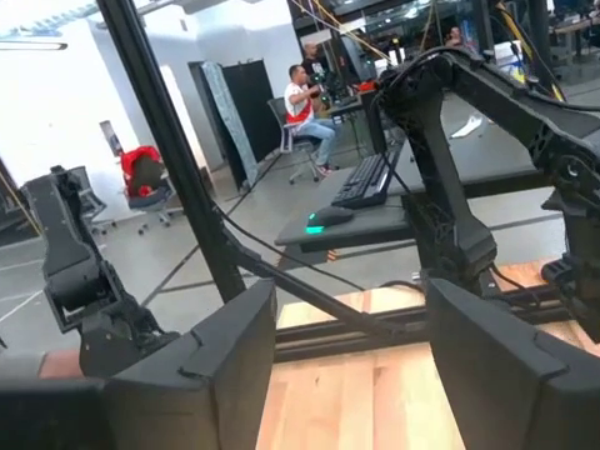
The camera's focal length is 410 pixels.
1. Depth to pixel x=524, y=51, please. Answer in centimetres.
110.7cm.
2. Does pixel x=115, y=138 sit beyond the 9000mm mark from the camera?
No.
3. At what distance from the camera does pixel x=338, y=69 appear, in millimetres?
4242mm.
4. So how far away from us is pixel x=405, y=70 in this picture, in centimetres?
51.4cm.
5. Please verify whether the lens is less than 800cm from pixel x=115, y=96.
Yes.
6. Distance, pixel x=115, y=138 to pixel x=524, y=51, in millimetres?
5138mm.
